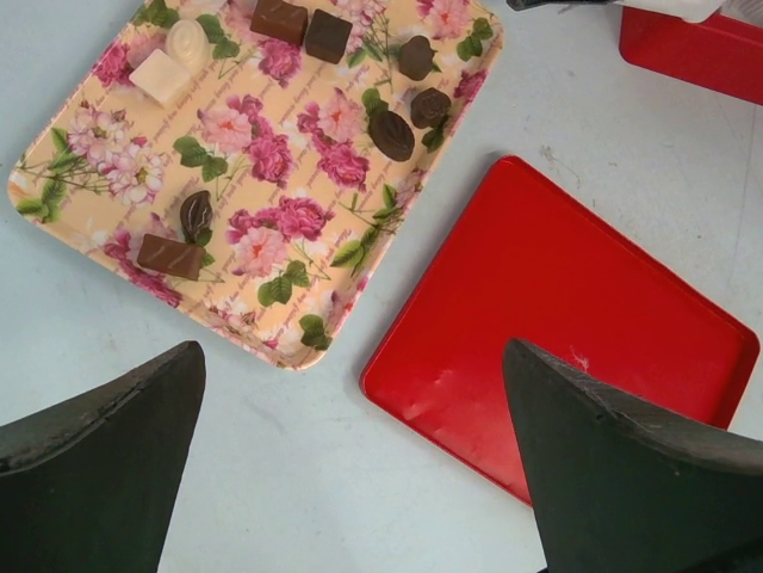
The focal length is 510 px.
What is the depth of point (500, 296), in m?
0.36
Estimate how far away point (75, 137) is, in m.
0.32
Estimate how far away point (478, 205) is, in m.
0.36
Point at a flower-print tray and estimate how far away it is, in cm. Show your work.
Pixel: (260, 140)
Endpoints: (119, 34), (409, 204)
Size in pixels = sqrt((409 - 119)**2 + (204 - 34)**2) = 336 px
Physical size ~ 21.4 cm
Depth = focal length * physical size / size in pixels = 510 * 21.4 / 336 = 32.5 cm
